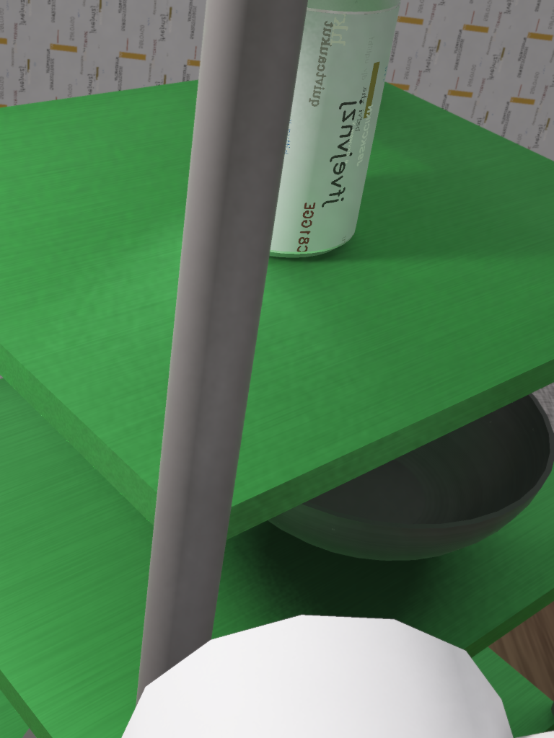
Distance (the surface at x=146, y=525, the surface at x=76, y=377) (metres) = 0.21
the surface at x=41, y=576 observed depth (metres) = 0.52
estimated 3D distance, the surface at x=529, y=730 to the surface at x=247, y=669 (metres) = 0.51
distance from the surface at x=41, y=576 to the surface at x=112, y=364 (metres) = 0.19
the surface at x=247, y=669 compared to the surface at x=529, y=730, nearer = surface at x=247, y=669
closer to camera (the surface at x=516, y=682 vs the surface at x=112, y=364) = surface at x=112, y=364
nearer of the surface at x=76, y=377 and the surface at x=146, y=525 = surface at x=76, y=377
